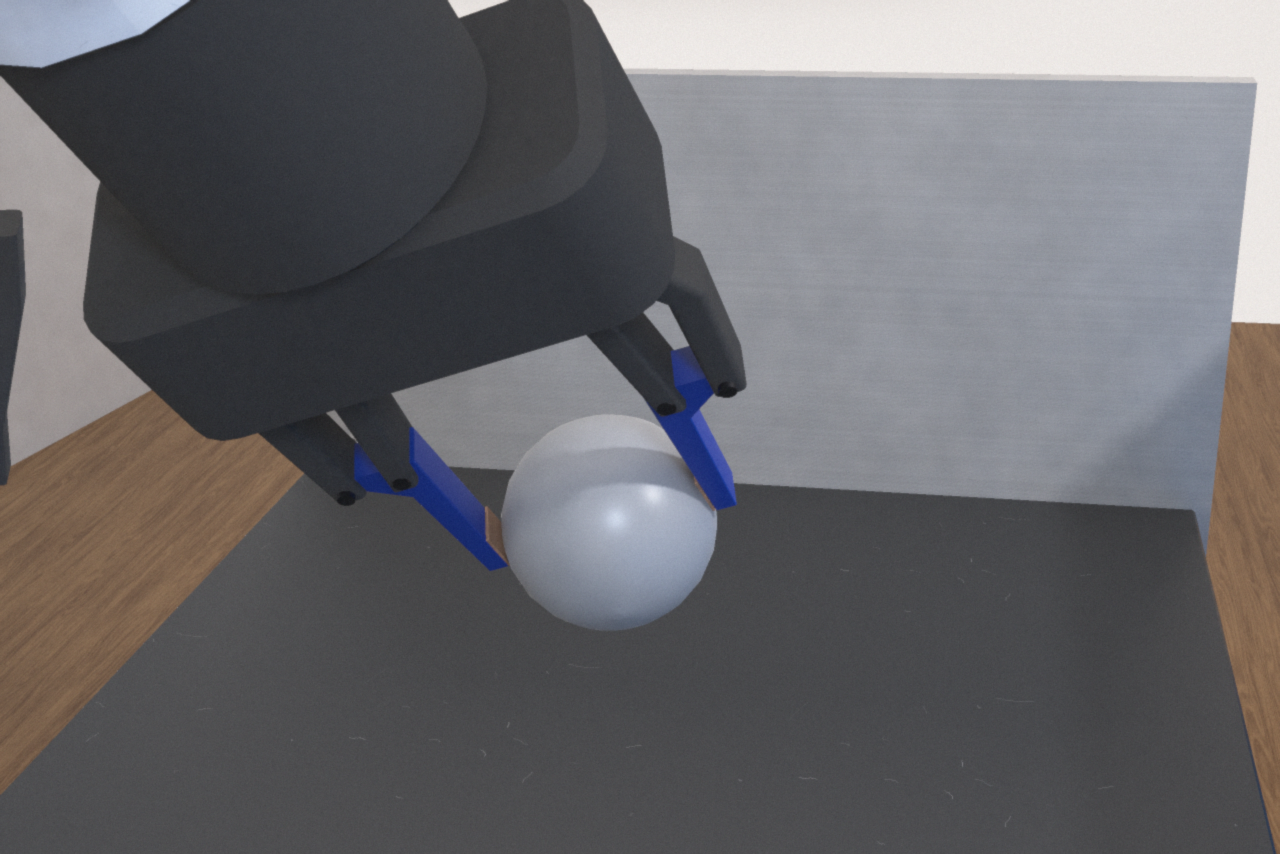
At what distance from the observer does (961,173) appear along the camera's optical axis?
1.133 m

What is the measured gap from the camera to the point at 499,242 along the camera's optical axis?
0.324m

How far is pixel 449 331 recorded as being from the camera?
0.344 meters

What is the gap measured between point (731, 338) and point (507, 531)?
0.089 m

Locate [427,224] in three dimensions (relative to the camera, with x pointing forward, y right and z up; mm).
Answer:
(322, -39, 37)

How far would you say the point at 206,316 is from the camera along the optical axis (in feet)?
1.097

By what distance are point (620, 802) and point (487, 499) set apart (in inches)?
15.35

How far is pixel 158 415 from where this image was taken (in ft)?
12.399

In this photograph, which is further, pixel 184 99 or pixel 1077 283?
pixel 1077 283

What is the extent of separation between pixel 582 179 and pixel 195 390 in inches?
3.72

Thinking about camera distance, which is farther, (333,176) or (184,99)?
(333,176)

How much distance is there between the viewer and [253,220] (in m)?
0.303

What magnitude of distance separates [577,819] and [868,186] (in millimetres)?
488

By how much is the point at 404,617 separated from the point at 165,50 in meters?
0.815

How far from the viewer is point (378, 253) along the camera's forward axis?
1.038 ft

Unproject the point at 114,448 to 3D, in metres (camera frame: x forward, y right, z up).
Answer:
(3.607, -1.083, -0.044)

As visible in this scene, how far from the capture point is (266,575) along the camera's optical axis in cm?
112.2

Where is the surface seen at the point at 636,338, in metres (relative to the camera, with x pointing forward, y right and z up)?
(0.390, -0.001, 0.020)

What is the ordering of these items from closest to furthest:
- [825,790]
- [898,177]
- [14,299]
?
[14,299], [825,790], [898,177]

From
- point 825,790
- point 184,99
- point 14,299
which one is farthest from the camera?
point 825,790

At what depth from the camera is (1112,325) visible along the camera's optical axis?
1.151 m

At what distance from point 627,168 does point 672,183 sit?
33.49 inches
